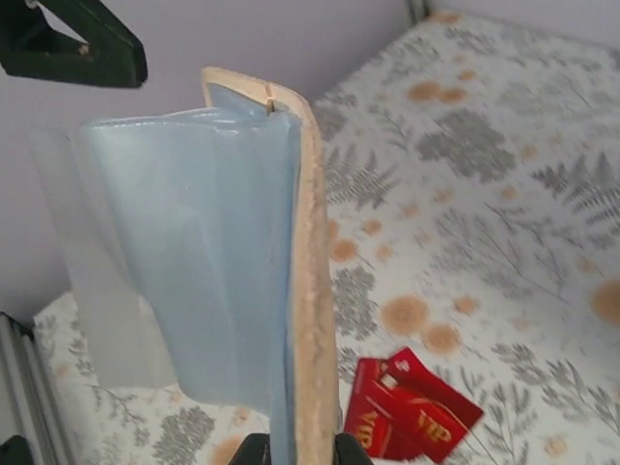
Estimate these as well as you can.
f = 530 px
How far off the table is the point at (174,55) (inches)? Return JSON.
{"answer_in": 5.7}
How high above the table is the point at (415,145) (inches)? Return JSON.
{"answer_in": 0.0}
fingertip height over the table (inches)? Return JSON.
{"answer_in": 12.2}
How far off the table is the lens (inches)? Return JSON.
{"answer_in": 15.7}
